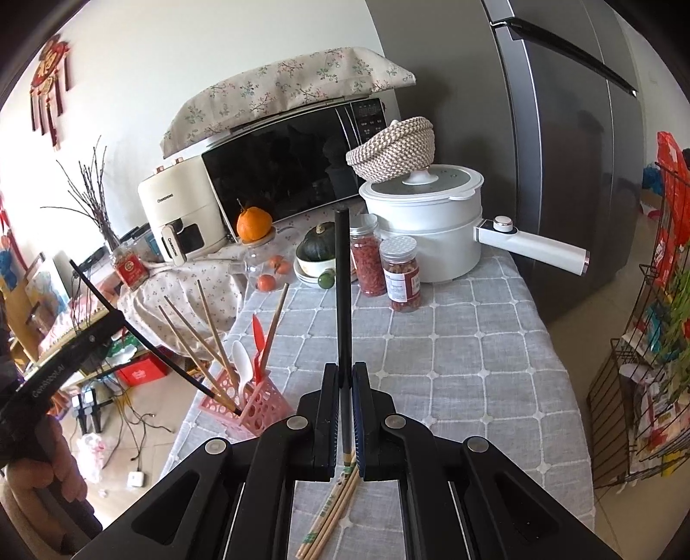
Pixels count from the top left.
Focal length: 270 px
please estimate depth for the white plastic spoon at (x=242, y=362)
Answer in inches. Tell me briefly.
About 11 inches from the camera.
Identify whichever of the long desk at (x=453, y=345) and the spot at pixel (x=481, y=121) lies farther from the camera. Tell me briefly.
That would be the spot at pixel (x=481, y=121).
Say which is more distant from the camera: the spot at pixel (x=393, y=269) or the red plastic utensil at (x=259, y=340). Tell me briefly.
It's the spot at pixel (x=393, y=269).
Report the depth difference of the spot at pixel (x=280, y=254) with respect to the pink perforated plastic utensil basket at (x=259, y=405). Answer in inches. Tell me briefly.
Around 14 inches deeper.
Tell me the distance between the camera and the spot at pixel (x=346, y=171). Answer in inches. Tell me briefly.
Approximately 24 inches.
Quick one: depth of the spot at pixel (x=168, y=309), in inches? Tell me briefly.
Approximately 26 inches.
